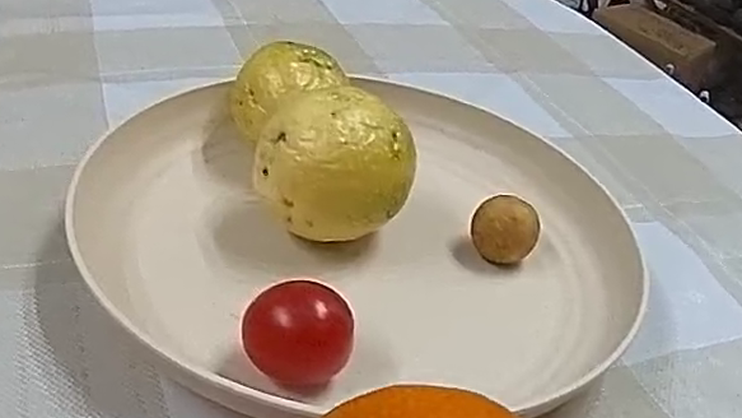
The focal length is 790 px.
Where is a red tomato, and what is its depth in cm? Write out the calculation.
Pixel: (298, 324)
Opposite edges: (242, 333), (353, 333)
Size in pixels = 353 - 242 = 111 px
True size ≈ 3.6 cm
Distance from the camera = focal length × true size / size in pixels = 790 × 3.6 / 111 = 25.6 cm
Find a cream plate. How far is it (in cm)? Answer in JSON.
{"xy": [171, 232], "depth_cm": 31.7}
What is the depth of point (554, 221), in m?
0.37
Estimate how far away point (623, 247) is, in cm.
33.3
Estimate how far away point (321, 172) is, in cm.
29.1
